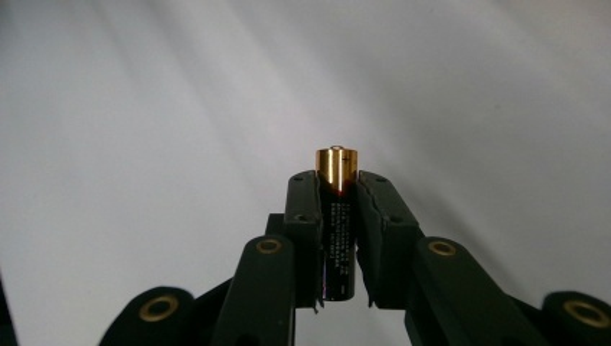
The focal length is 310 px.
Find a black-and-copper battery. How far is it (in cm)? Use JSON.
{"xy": [336, 159], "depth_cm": 9.1}
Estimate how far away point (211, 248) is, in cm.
15.3
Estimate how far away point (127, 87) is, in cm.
19.2
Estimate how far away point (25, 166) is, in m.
0.19
